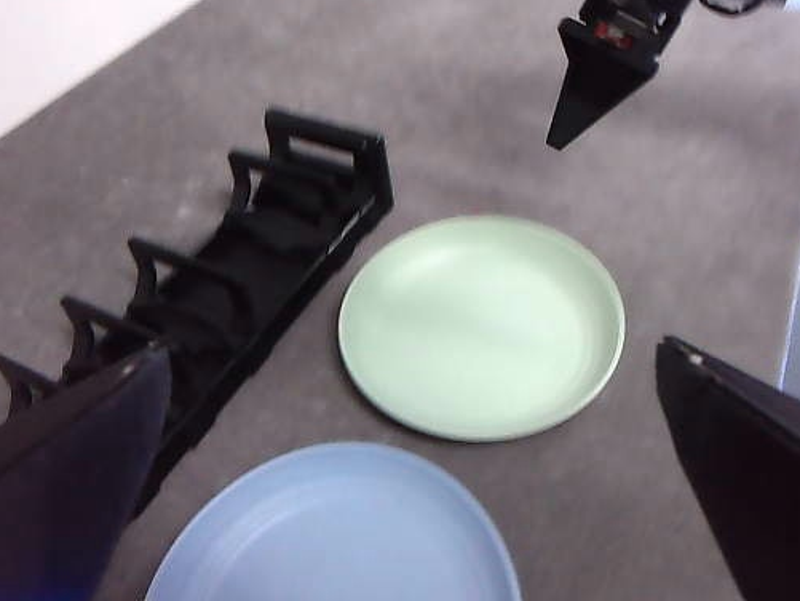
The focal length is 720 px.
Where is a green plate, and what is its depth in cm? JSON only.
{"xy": [483, 325], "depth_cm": 53.3}
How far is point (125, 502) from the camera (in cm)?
9.5
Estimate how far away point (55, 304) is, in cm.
59.7
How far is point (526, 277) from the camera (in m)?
0.563
